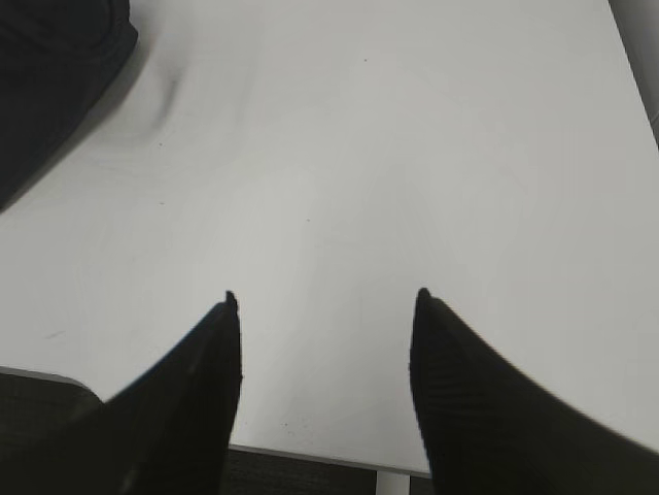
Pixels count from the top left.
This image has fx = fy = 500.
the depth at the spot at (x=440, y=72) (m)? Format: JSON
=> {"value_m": 0.526}
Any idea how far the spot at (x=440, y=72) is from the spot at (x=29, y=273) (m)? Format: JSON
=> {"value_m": 0.414}
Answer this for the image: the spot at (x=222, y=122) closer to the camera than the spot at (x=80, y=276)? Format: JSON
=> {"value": false}
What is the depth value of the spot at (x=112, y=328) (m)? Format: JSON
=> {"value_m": 0.346}
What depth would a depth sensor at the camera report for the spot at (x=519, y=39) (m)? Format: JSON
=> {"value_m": 0.568}
